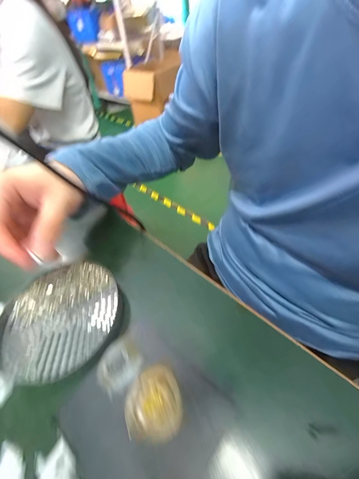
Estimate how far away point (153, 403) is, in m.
0.14
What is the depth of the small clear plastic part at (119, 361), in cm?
17.0
